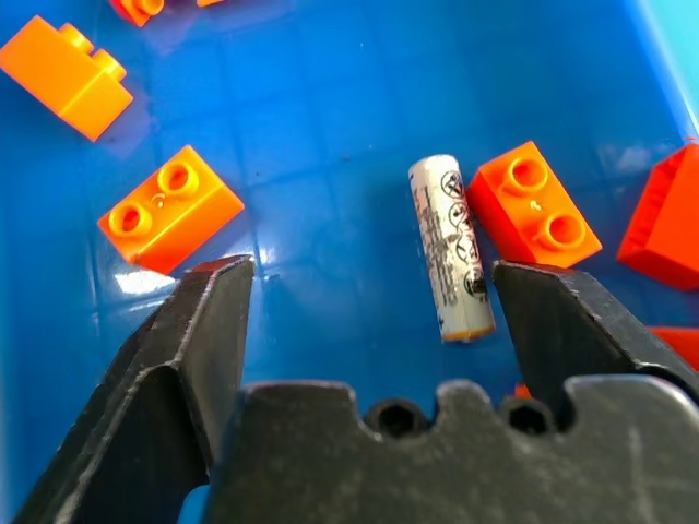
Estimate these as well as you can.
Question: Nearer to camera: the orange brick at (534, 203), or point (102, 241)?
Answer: orange brick at (534, 203)

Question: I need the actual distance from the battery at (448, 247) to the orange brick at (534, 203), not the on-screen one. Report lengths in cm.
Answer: 2.2

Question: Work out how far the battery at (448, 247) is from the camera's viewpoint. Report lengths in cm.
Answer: 10.7

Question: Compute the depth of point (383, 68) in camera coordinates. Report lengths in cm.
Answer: 13.3

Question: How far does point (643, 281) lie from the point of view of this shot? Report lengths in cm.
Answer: 10.9

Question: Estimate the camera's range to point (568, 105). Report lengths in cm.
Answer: 12.4

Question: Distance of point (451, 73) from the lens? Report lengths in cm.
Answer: 13.1

